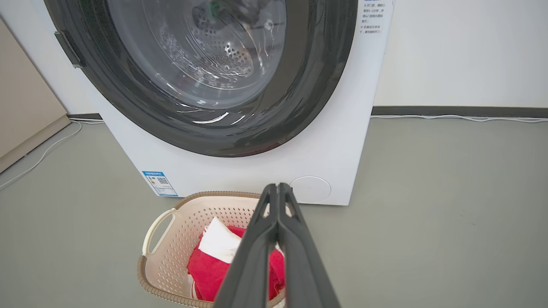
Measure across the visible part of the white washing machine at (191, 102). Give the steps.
Actual size: about 59.6 cm
Edges: (93, 102), (372, 102)
Size in the image = 372 - 93 = 279 px
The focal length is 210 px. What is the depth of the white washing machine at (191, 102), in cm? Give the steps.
Distance = focal length * actual size / size in the image = 210 * 59.6 / 279 = 44.9 cm
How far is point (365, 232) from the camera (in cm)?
56.8
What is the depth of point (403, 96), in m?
0.933
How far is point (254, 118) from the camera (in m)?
0.422
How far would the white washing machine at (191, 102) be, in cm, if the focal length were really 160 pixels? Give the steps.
Distance = focal length * actual size / size in the image = 160 * 59.6 / 279 = 34.2 cm
